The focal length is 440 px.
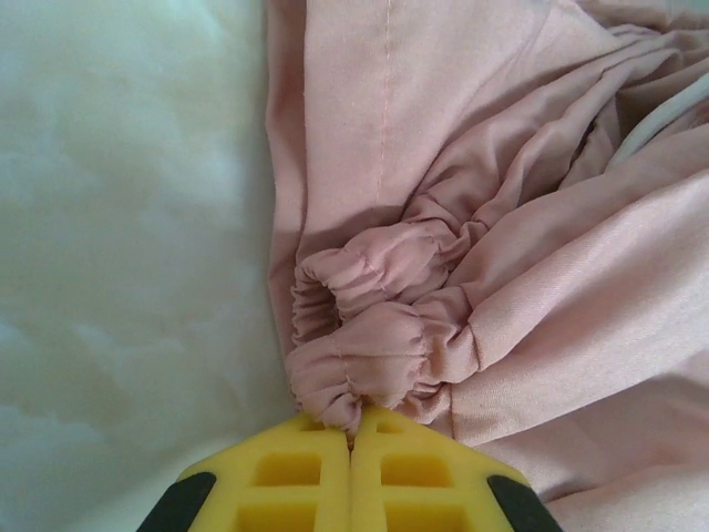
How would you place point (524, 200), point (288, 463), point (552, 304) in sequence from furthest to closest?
point (524, 200) → point (552, 304) → point (288, 463)

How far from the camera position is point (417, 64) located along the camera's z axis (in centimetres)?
10.3

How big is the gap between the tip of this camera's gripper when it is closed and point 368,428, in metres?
0.015

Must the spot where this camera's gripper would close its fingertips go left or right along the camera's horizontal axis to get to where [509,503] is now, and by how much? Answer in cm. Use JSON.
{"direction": "right", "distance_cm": 2.1}

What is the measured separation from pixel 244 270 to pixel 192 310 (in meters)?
0.014

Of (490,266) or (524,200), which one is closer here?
(490,266)

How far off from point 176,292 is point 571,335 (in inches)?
3.41

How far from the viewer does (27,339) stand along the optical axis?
8.1 centimetres

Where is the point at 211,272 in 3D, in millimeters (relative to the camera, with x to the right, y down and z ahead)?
(-30, 1, 97)

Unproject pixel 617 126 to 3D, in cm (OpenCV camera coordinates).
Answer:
(8.4, -4.4, 13.3)

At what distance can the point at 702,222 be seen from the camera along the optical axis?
9.7 centimetres

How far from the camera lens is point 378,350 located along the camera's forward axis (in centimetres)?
8.5

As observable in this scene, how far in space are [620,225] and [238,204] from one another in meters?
0.085

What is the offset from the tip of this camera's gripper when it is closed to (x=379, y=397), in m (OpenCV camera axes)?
(0.005, -0.009, -0.009)

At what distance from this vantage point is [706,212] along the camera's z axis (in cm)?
9.7

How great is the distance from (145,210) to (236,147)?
0.025 m

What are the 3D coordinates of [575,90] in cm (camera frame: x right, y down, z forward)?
(6.8, -5.4, 12.9)

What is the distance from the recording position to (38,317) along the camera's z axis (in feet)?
0.269

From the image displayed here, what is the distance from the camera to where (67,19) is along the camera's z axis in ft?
0.275

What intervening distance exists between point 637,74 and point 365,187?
0.348 ft

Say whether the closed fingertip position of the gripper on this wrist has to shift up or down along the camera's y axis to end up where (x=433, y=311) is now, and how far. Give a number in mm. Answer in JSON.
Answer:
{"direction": "up", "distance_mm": 25}

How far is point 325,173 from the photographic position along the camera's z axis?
0.316 feet

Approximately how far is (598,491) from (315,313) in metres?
0.082

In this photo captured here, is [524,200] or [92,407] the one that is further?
[524,200]

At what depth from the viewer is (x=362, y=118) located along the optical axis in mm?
98

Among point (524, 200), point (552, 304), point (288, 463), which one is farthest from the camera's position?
point (524, 200)
